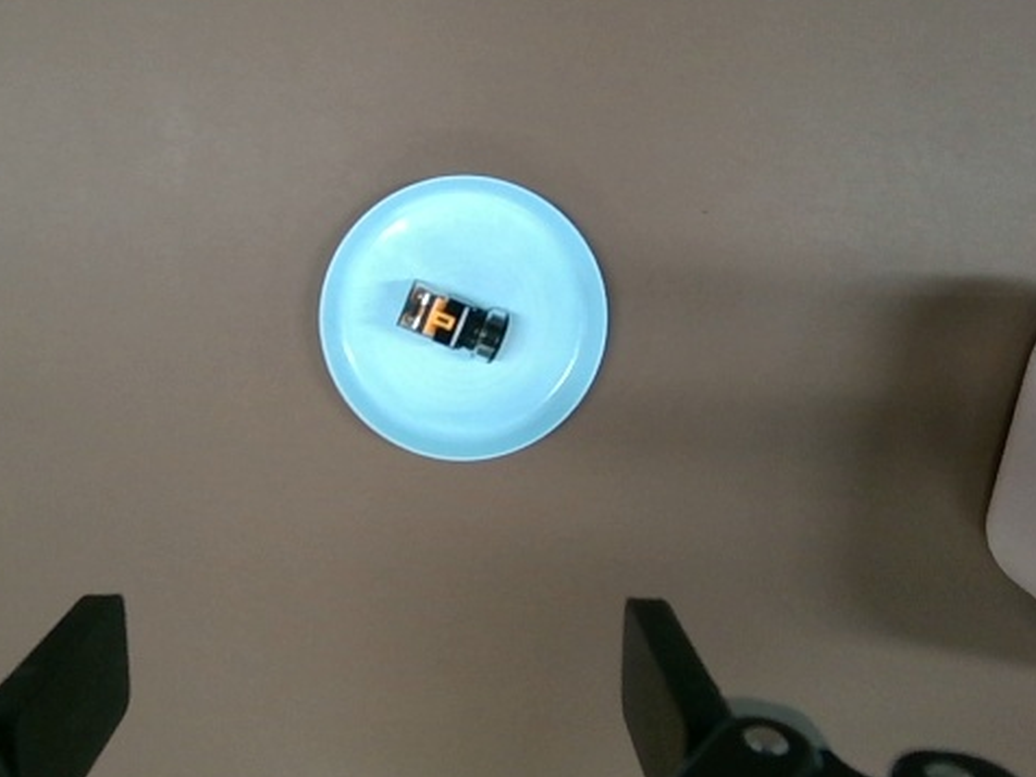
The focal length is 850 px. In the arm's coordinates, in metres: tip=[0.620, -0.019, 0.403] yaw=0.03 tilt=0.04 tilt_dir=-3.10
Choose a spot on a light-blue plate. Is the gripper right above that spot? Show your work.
Light-blue plate: pixel (488, 240)
Going straight down, the gripper lands at: (436, 365)
Gap right in the image ≈ 0.035 m
Gap up in the image ≈ 0.082 m
Image right, in the arm's axes = (cos(yaw), sin(yaw)) = (cos(0.03), sin(0.03)) = (1.000, 0.030)
Image up, in the arm's axes = (-sin(yaw), cos(yaw)) = (-0.030, 1.000)
Move = gap right × image right + gap up × image up = 0.035 × (1.000, 0.030) + 0.082 × (-0.030, 1.000) = (0.033, 0.083) m
New position = tip + move = (0.620, -0.019) + (0.033, 0.083) = (0.653, 0.064) m
Distance to move = √(0.033² + 0.083²) = 0.089 m
Lined up (within 0.02 m)? 0.089 ≥ 0.02, so no
